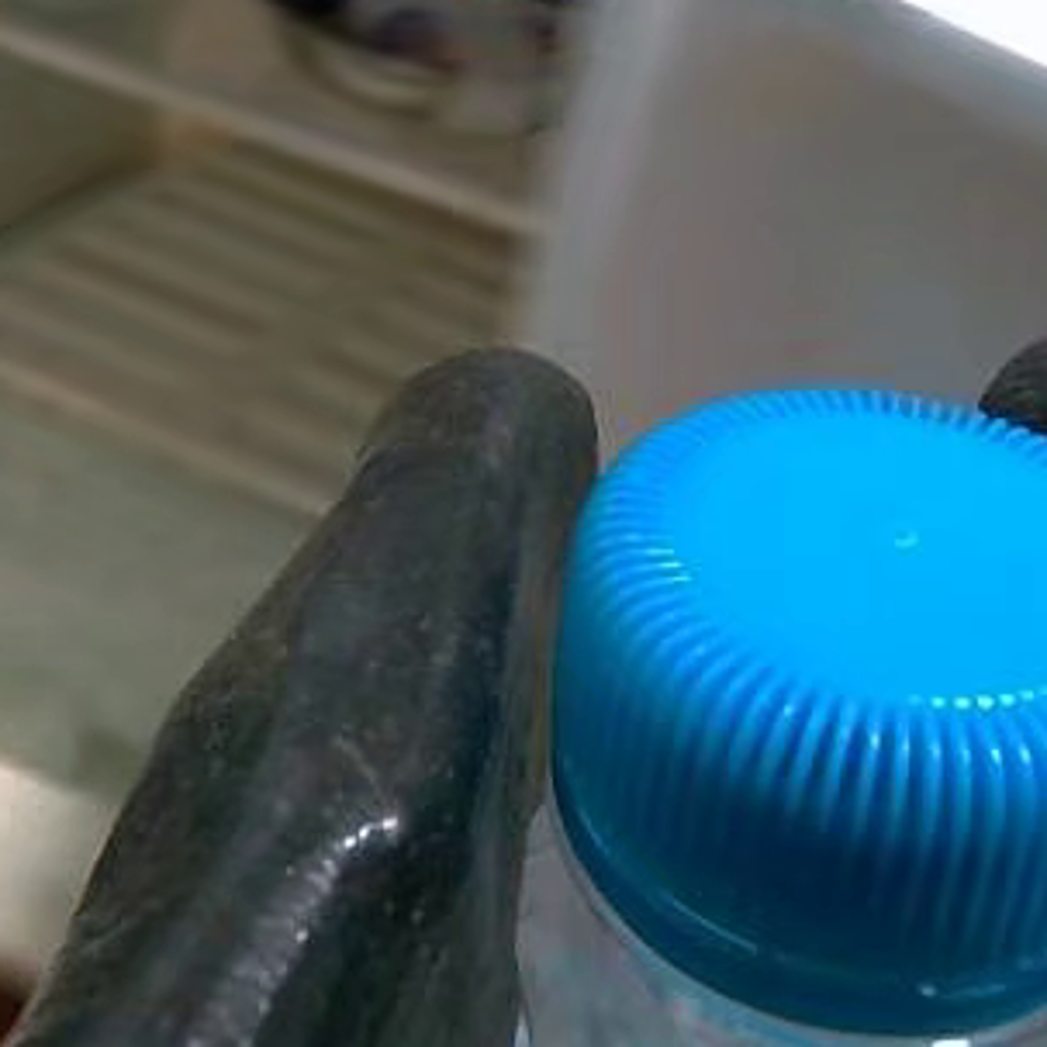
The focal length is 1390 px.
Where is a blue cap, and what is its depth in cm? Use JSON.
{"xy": [886, 689], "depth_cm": 6.1}
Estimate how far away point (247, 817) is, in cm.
5.6
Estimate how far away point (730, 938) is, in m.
0.06
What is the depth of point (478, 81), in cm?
52.4
